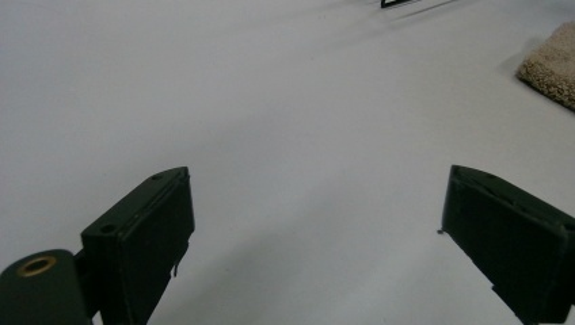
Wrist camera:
Relative to the camera, the spot at (72, 37) sits at a depth of 227 mm.
A straight line from the spot at (517, 73) to the spot at (125, 191) would be 334 mm long.
Seen from the camera, the spot at (73, 61) lies at a depth of 210 mm.
Seen from the camera, the spot at (427, 76) lies at a depth of 254 mm.
Along the optical axis, the spot at (319, 115) is offset behind the spot at (125, 191) by 54 mm.
In this photo, of the spot at (517, 73) and the spot at (124, 72), the more distant one is the spot at (517, 73).
